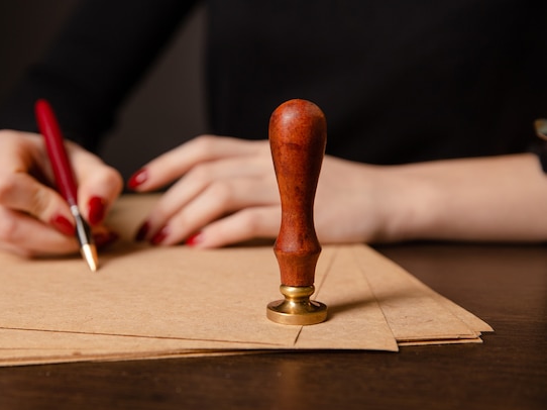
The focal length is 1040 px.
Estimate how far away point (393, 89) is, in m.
0.814
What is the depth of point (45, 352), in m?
0.406
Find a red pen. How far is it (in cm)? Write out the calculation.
Pixel: (66, 178)
Edges: (39, 99), (94, 271)
Size in pixels = √((94 - 39)² + (271 - 99)²) = 181 px
Actual size ≈ 10.3 cm
Distance = focal length × actual size / size in pixels = 1040 × 10.3 / 181 = 59.2 cm
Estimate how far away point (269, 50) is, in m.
0.839
